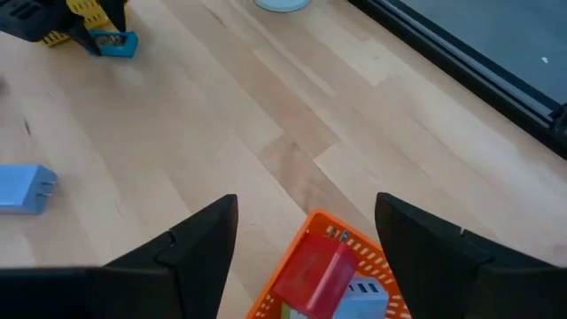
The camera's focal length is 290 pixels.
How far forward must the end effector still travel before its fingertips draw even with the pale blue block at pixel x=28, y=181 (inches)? 6.3 in ahead.
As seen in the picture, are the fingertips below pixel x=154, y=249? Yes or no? No.
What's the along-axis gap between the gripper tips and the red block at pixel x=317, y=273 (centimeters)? It's 7.0 cm.
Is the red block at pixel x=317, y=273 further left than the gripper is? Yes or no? No.
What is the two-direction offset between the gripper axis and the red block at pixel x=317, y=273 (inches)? To line the gripper up with the red block at pixel x=317, y=273 in its own frame, it should move 0.6 in to the right and 3.7 in down.
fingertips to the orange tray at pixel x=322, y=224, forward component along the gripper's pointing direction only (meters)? Roughly 0.123 m ahead of the tips.
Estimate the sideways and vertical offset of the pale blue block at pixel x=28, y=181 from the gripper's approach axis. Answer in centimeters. Go 26.1 cm to the left and 6.4 cm down.
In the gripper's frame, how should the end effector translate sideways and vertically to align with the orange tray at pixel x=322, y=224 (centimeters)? The alignment correction needed for the orange tray at pixel x=322, y=224 in the gripper's frame is 2.4 cm to the right and 8.8 cm down.
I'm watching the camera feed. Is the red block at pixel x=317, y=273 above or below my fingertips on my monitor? In the image, the red block at pixel x=317, y=273 is below the fingertips.
